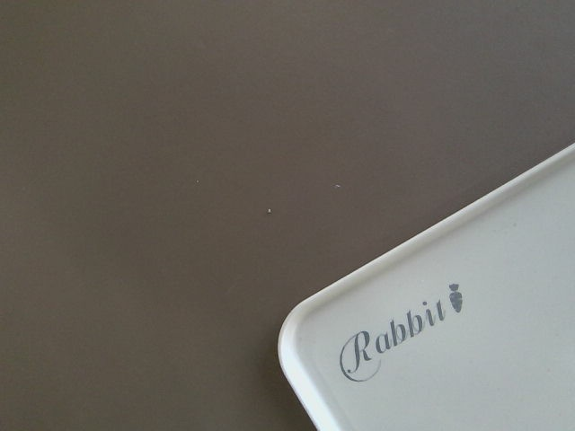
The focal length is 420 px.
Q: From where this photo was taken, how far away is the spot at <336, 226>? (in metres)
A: 0.261 metres
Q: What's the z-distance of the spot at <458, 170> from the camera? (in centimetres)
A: 24.9 centimetres
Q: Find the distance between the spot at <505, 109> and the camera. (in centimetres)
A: 24.3 centimetres
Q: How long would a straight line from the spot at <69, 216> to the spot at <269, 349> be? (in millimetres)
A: 168 millimetres
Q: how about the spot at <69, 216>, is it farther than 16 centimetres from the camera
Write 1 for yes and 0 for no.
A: 1
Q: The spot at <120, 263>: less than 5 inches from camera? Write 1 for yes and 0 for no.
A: 0
